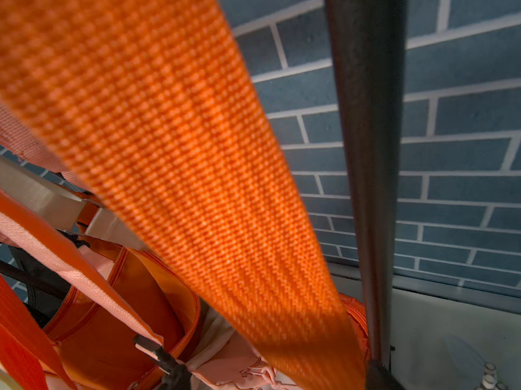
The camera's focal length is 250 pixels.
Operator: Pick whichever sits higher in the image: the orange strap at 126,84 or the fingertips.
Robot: The orange strap at 126,84
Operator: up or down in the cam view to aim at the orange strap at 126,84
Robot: Up
